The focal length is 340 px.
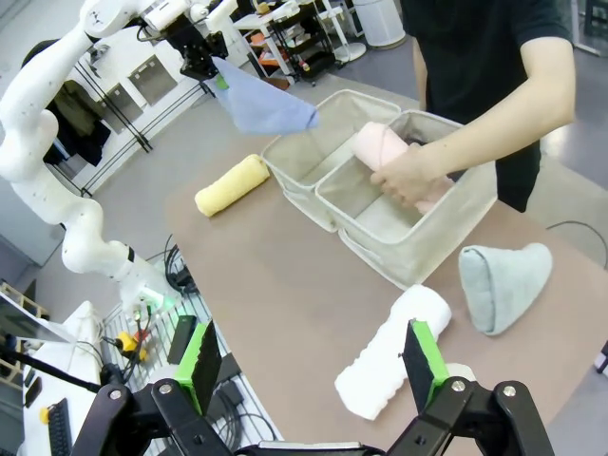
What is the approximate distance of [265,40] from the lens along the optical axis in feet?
9.45

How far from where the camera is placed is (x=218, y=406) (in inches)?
29.50

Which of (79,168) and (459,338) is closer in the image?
(459,338)

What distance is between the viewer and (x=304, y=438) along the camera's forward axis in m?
0.51

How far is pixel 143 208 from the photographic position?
2979mm

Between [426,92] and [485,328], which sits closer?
[485,328]

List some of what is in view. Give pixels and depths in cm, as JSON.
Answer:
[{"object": "white rolled terry towel", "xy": [389, 355], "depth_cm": 46.5}]

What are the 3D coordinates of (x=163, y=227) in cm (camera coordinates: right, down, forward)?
(-113.3, -7.4, 263.1)

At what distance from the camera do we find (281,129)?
0.65 meters

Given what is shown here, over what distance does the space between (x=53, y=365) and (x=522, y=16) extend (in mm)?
1687

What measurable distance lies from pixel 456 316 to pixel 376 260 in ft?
0.57

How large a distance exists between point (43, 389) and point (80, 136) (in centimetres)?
314.9

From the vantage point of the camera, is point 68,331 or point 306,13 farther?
point 306,13

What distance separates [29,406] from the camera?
0.97m

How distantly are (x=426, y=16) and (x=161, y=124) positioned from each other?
404.0 cm

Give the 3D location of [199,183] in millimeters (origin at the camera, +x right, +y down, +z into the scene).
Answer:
(-350, -175, 1102)

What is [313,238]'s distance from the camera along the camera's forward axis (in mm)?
756

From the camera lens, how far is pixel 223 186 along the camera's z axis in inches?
35.98
